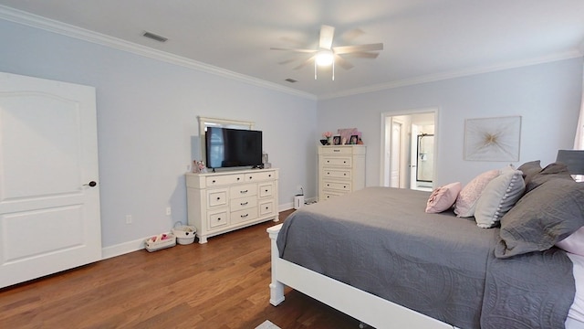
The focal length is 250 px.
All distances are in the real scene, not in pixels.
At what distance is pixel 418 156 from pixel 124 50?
804 cm

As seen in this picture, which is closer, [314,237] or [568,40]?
[314,237]

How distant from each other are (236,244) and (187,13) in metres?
2.73

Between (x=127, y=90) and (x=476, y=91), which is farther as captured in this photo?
(x=476, y=91)

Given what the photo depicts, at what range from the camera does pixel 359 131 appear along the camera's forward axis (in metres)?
5.30

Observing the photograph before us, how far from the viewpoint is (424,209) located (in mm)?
2059

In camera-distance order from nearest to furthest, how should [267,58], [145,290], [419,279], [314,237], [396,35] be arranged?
1. [419,279]
2. [314,237]
3. [145,290]
4. [396,35]
5. [267,58]

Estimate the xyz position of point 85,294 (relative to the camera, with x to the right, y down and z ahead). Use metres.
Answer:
(-1.85, 1.16, 2.25)

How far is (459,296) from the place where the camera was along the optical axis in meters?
1.25

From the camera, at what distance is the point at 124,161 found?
3.13 m

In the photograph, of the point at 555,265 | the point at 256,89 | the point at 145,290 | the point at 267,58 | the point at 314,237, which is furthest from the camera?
the point at 256,89

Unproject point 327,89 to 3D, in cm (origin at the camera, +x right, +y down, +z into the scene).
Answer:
(74, -158, 527)

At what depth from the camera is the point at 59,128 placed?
2.58 m

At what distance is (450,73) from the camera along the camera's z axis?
4.16 meters

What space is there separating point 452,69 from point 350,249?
3.85 meters

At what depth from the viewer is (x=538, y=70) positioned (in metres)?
3.55

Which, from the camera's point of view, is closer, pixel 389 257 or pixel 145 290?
pixel 389 257

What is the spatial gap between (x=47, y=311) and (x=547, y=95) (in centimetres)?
611

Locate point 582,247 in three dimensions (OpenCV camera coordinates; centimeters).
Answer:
(132, 38, 114)

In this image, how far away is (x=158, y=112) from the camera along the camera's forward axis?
134 inches

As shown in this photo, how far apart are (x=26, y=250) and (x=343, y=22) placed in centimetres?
380

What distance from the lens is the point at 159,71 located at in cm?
337

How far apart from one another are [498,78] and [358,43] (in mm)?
2501
